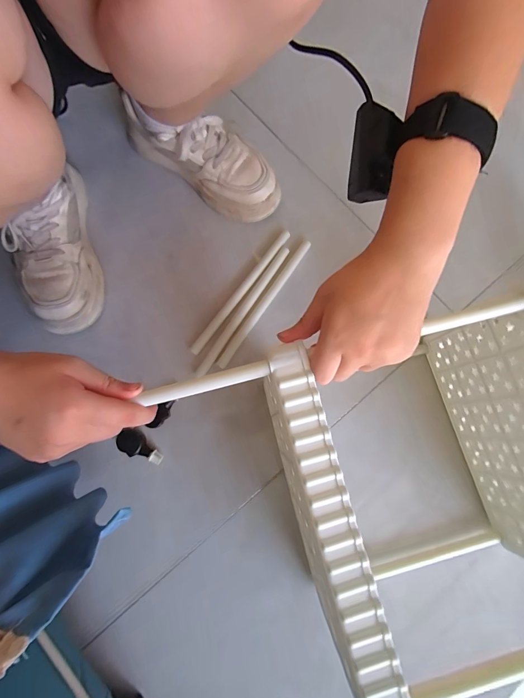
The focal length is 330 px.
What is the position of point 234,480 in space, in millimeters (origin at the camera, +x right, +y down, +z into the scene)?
(-37, 178, 447)

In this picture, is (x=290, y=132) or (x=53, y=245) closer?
(x=53, y=245)

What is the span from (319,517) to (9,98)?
12.07 inches

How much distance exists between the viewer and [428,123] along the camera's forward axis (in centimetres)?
22.3

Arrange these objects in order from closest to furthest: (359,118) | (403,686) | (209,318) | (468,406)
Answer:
(403,686), (359,118), (468,406), (209,318)

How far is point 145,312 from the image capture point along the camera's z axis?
0.473 m

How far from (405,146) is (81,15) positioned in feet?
0.851

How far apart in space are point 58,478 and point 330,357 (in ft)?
1.056

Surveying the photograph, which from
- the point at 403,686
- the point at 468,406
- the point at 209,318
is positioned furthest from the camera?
the point at 209,318

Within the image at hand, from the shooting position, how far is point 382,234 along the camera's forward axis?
245mm

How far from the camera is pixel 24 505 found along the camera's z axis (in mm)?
317

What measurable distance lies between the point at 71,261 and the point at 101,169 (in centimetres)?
19.4

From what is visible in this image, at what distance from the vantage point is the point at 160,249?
50.4 cm

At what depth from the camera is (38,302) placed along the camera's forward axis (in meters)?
0.421

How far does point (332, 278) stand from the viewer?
0.259 m

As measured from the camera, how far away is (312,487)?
24.9cm

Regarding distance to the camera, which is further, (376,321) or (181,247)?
(181,247)

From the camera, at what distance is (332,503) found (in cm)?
24.6

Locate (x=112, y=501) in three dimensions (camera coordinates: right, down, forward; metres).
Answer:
(-0.181, 0.185, 0.401)

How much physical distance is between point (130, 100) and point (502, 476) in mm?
658

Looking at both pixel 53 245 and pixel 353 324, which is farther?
pixel 53 245

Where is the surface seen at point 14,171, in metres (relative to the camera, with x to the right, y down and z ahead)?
(-0.132, -0.095, 0.177)

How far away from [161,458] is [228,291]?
0.815 feet
